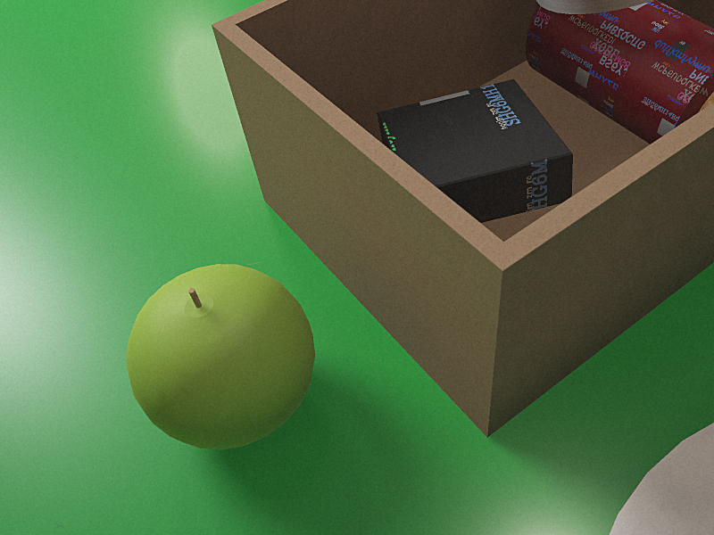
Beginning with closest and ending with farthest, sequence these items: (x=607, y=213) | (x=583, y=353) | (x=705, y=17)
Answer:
(x=607, y=213), (x=583, y=353), (x=705, y=17)

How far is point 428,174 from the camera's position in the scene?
0.31 meters

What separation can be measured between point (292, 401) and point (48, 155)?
0.29 metres

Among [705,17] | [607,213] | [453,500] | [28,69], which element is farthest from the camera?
[28,69]

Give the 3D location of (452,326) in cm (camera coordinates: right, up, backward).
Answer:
(3.8, -2.4, -27.1)

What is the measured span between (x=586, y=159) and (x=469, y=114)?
0.10 m

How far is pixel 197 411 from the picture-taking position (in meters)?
0.27

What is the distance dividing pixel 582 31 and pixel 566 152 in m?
0.11

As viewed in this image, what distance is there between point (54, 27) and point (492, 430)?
50.8 cm

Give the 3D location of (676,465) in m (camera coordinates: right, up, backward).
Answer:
(0.128, -0.079, -0.272)

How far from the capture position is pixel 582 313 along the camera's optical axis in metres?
0.28

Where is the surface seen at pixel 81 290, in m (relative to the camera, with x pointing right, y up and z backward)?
(-0.157, -0.013, -0.388)

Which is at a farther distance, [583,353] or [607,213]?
[583,353]

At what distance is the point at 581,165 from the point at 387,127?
130 millimetres

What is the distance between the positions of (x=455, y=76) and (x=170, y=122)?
0.20m

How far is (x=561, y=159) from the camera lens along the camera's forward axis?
305 mm

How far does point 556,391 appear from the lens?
0.32 m

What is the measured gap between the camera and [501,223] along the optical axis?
0.38 metres

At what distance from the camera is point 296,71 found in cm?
36.2

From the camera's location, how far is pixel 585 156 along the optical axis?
40.8 cm

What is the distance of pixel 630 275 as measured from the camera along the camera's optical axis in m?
0.29

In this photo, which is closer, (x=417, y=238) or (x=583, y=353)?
(x=417, y=238)
